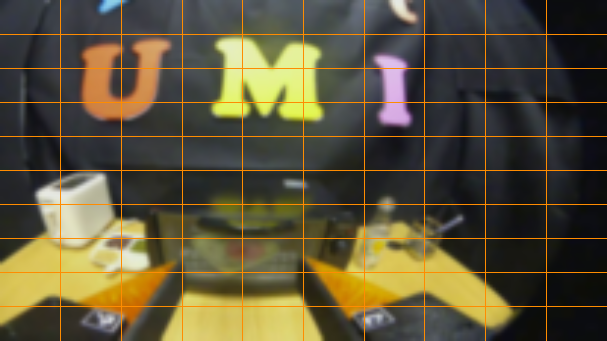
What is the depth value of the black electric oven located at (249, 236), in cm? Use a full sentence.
The camera sees the black electric oven located at (249, 236) at a depth of 28.3 cm.
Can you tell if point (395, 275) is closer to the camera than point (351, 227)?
Nope
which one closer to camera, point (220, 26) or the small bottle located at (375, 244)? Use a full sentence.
Of point (220, 26) and the small bottle located at (375, 244), the one in front from the camera's view is the small bottle located at (375, 244).
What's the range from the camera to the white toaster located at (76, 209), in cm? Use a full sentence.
Looking through the camera, the white toaster located at (76, 209) is about 31.1 cm away.
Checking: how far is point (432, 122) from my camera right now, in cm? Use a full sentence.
The distance between the lens and point (432, 122) is 78.7 cm.
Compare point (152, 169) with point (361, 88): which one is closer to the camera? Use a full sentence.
Of point (152, 169) and point (361, 88), the camera is closer to point (152, 169).
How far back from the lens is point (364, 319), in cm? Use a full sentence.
The depth at point (364, 319) is 7.3 cm.
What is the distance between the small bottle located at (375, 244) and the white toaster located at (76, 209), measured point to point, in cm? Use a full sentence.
In the real scene, the small bottle located at (375, 244) and the white toaster located at (76, 209) are separated by 63.8 cm, point to point.
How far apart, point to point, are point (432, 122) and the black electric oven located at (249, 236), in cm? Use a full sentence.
Between point (432, 122) and the black electric oven located at (249, 236), the distance is 81.7 cm.
